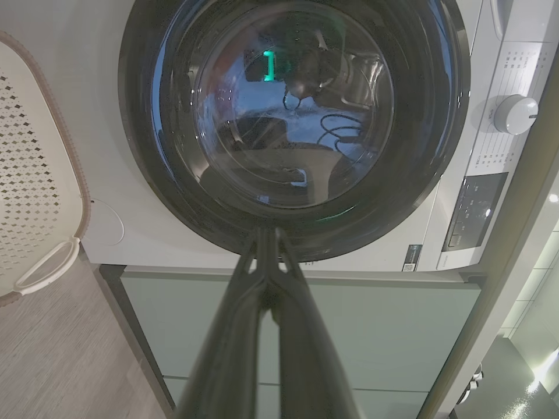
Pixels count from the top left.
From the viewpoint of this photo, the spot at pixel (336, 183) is 48 cm away.
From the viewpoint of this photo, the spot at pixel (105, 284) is 73 cm away.
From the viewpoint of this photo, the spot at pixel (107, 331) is 74 cm away.
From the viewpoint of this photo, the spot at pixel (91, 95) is 43 cm away.
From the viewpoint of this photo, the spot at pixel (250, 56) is 42 cm away.
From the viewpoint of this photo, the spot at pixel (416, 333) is 67 cm away.
